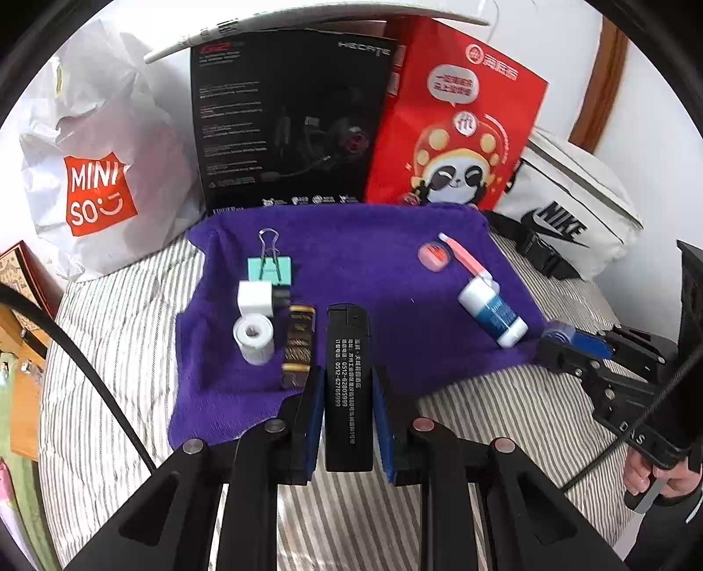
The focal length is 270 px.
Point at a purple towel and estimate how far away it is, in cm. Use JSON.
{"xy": [378, 246], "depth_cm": 30.6}
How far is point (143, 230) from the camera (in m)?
0.219
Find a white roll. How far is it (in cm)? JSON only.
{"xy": [254, 339], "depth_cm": 18.7}
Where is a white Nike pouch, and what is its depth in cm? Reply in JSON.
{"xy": [567, 207], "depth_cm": 31.1}
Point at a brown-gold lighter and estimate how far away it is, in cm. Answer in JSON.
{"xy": [300, 347], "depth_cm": 20.9}
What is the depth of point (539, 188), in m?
0.325
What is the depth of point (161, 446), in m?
0.154
